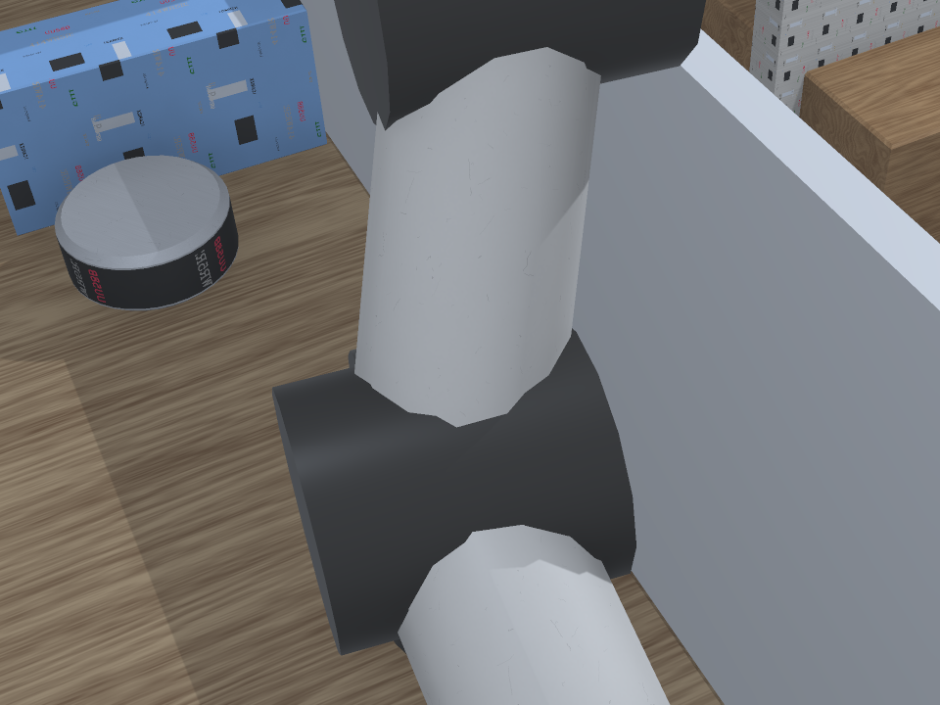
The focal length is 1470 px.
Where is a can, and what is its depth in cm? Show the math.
Position in the image: (147, 232)
Edge pixels: (61, 252), (233, 214)
Size in pixels = √((233 − 61)² + (252 − 214)²) = 176 px
True size ≈ 8.3 cm
Distance = focal length × true size ÷ size in pixels = 1470 × 8.3 ÷ 176 = 69.3 cm
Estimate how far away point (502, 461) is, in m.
0.294
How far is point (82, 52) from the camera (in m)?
0.721
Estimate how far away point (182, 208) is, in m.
0.709
